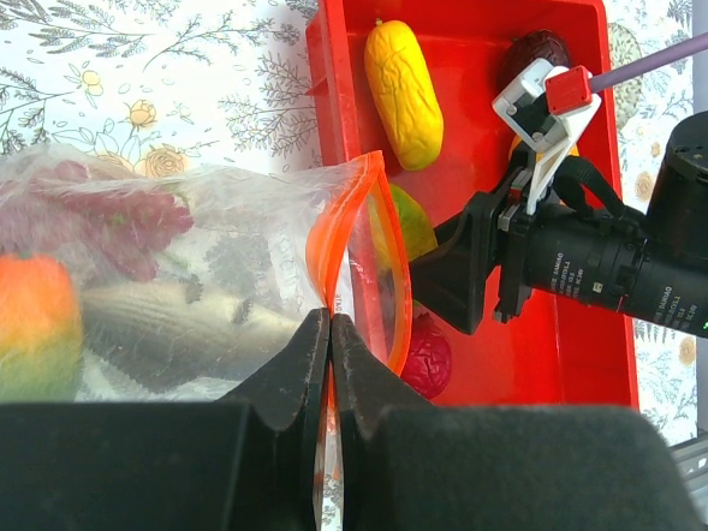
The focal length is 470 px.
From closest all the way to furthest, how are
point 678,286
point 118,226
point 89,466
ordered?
point 89,466 < point 678,286 < point 118,226

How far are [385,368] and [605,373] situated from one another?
0.467 metres

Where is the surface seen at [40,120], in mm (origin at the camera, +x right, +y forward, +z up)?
(-205, 297, 95)

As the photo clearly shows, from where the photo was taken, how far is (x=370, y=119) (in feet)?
1.342

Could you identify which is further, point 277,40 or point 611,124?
point 611,124

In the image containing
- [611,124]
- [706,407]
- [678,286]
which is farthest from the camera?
[706,407]

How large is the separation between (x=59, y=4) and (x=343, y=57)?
19.1 cm

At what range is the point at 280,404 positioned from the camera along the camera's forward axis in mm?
76

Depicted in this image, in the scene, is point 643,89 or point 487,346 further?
point 643,89

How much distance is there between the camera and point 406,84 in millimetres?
374

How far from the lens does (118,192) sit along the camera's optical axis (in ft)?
0.940

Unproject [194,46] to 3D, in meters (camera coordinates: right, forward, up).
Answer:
(-0.118, 0.342, 0.163)

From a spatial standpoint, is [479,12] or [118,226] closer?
[118,226]

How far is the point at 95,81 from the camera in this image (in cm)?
31.2

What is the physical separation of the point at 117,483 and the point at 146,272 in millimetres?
287

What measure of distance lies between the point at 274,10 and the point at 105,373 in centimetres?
30.2

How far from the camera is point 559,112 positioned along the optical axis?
0.783 ft

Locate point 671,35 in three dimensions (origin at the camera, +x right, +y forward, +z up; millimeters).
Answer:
(414, 626, 300)

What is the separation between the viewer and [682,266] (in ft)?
0.818

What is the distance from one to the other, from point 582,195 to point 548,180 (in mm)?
45

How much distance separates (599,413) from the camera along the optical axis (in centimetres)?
3.3

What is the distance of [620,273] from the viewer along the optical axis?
0.869ft

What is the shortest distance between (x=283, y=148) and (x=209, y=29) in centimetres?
10.2
